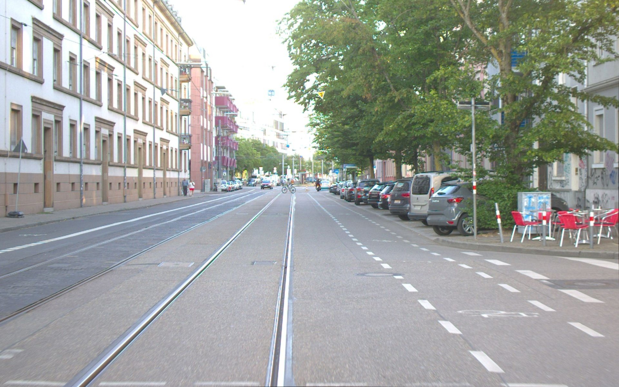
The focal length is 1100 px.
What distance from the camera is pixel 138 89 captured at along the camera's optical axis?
72.1 m

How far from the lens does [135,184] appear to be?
228 feet

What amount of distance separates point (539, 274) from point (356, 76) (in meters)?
32.0

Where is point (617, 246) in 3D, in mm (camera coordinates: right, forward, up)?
(6625, 23593, -1211)

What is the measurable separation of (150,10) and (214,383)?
233 ft

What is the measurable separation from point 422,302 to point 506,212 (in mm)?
12600

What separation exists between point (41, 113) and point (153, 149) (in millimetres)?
32805

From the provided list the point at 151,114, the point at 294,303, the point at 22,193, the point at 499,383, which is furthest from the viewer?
the point at 151,114

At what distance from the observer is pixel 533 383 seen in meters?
8.28

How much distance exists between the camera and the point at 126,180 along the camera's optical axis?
219 feet

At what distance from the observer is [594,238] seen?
2432 cm

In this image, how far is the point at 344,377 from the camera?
8.49m

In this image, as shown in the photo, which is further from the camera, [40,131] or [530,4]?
[40,131]

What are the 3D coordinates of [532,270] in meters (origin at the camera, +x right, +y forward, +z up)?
(3.67, 18.06, -1.32)

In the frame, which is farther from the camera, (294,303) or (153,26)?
(153,26)

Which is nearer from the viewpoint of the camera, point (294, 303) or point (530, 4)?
point (294, 303)

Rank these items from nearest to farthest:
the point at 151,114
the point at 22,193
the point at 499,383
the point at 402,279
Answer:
the point at 499,383 < the point at 402,279 < the point at 22,193 < the point at 151,114

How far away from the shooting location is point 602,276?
1710 cm

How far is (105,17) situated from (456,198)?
1355 inches

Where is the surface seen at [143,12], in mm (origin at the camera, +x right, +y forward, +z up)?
(-10899, 73475, 11677)

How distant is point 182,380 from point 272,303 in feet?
16.9

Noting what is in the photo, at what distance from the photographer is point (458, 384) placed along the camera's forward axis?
8199 millimetres

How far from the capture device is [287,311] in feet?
42.3
